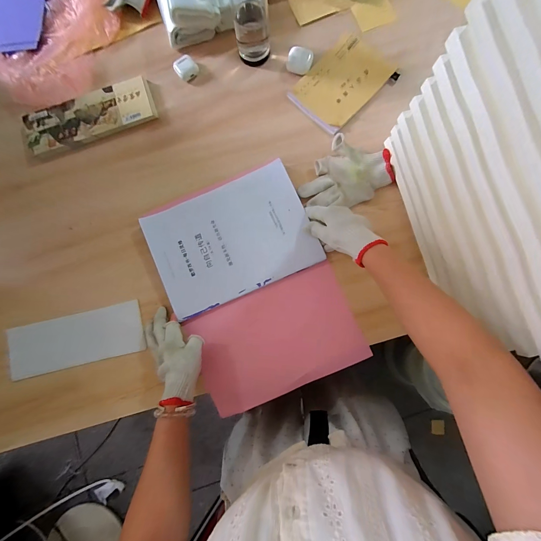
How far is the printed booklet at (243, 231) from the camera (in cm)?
48.9
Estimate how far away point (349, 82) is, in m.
0.516
